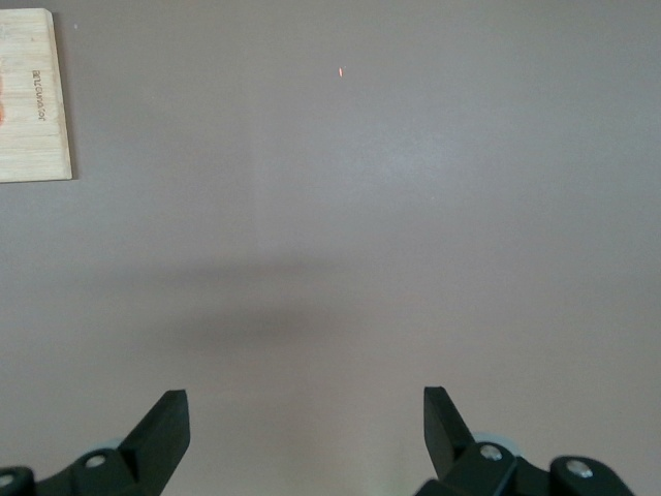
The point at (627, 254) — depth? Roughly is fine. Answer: Roughly 61 cm.
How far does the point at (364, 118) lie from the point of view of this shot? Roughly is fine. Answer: Roughly 59 cm.
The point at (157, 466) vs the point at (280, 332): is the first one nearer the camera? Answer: Yes.
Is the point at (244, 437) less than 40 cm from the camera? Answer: No.
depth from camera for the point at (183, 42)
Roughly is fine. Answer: Roughly 58 cm.
